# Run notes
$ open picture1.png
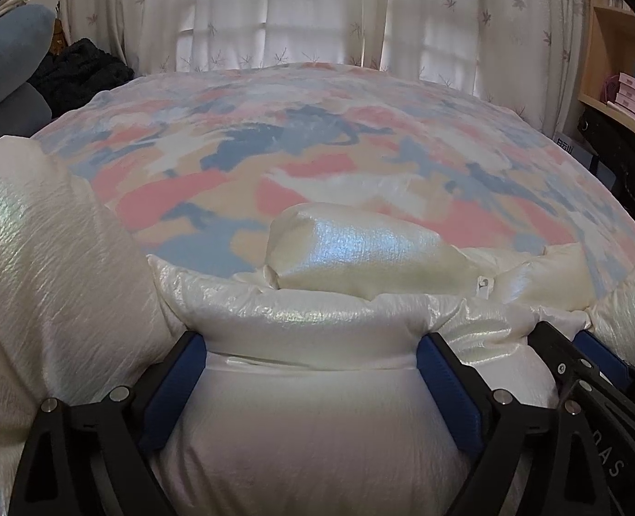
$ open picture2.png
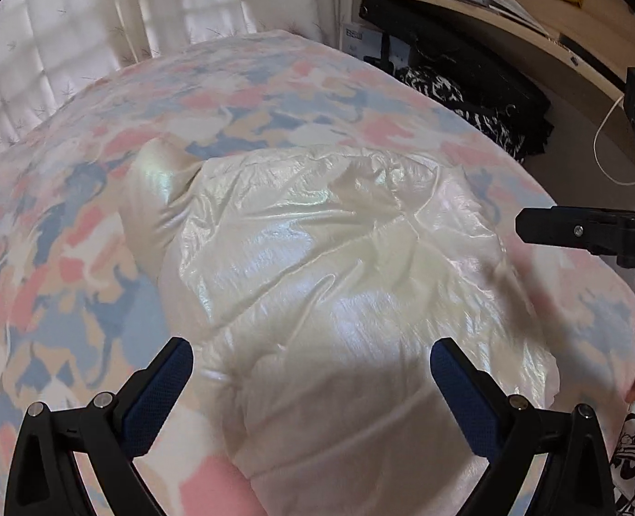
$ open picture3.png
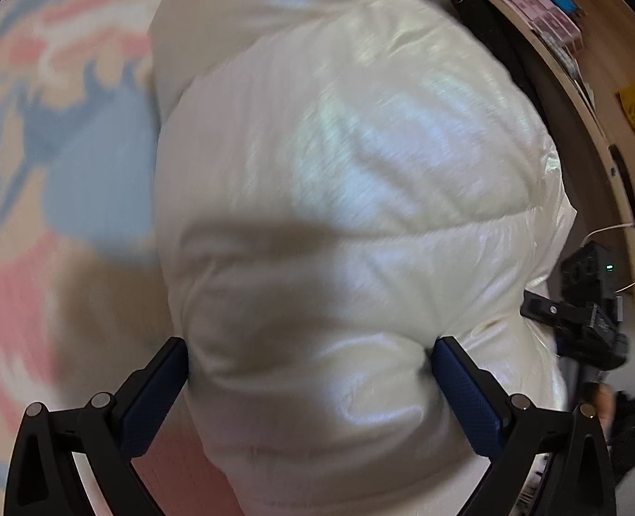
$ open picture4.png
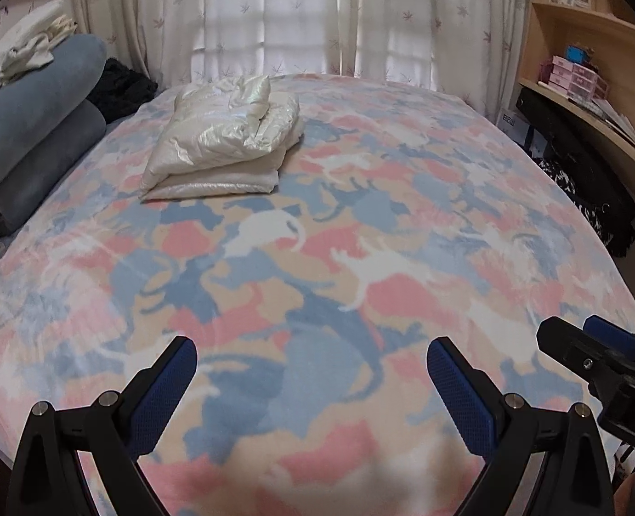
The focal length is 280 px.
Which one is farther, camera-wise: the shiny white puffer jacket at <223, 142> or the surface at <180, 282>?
The more distant is the shiny white puffer jacket at <223, 142>.
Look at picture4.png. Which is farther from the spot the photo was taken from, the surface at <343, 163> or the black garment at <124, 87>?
Looks like the black garment at <124, 87>.
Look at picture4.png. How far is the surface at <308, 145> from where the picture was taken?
The camera is 0.626 m from the surface at <308, 145>.
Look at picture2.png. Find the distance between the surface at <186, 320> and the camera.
It's about 0.181 m away.
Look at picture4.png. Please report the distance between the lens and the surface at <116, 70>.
Around 0.864 m.
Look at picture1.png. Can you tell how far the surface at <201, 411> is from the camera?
The camera is 0.094 m from the surface at <201, 411>.
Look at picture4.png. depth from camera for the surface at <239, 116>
About 0.418 m from the camera.
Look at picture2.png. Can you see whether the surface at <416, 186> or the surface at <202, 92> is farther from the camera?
I think the surface at <202, 92>.
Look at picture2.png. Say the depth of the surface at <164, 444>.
Roughly 0.170 m.
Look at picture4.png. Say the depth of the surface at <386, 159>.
Maybe 0.598 m.
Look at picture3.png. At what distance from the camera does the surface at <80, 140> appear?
Approximately 0.103 m.
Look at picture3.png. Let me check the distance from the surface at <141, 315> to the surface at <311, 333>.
~0.082 m
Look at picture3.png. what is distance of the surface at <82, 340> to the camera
Roughly 0.096 m.
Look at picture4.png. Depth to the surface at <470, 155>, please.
Looks like 0.655 m.
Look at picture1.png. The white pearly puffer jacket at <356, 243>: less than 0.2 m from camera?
Yep.
